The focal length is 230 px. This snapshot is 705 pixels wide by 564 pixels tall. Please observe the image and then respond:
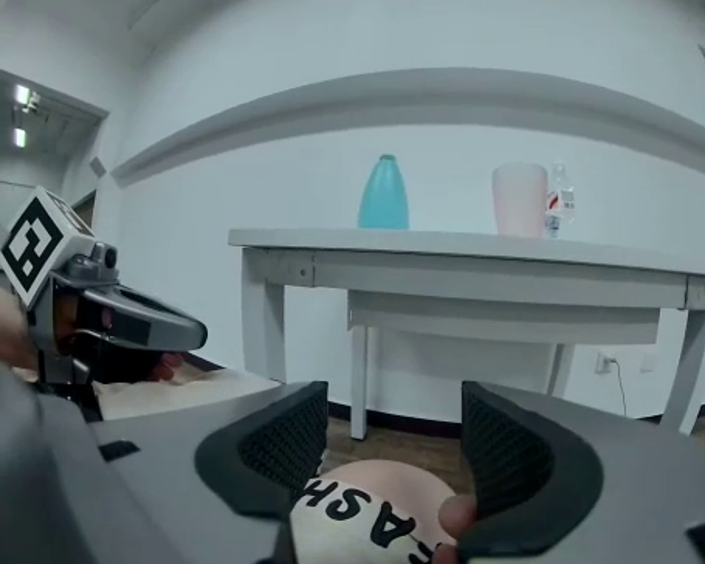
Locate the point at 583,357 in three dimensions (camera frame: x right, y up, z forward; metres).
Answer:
(0.877, -0.314, 0.620)

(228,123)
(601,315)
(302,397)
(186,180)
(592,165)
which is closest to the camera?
(302,397)

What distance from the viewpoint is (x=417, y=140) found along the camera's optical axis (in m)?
0.837

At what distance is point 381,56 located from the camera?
717 mm

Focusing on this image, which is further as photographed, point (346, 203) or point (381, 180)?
point (346, 203)

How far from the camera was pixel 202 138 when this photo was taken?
1347mm

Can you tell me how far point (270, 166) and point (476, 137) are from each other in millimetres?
989

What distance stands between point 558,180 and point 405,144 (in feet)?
2.139

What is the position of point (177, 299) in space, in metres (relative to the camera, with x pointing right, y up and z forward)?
(-1.202, -0.131, 1.459)

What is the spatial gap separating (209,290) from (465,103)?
64.25 inches

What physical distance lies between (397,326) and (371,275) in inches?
3.83

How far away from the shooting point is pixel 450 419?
2.738 feet

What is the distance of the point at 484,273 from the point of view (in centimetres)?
24.3

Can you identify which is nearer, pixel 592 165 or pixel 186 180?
pixel 592 165

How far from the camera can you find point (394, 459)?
0.757 meters

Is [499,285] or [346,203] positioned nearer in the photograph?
[499,285]

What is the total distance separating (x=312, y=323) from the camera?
104.9 centimetres

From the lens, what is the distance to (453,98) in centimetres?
76.4

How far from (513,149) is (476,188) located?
0.769 ft

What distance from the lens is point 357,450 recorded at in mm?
818

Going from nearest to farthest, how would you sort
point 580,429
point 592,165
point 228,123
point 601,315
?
1. point 580,429
2. point 601,315
3. point 592,165
4. point 228,123

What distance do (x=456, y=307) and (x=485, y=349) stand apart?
0.628 metres

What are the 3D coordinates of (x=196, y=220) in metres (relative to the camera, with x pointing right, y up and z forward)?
(-1.000, 0.369, 1.352)
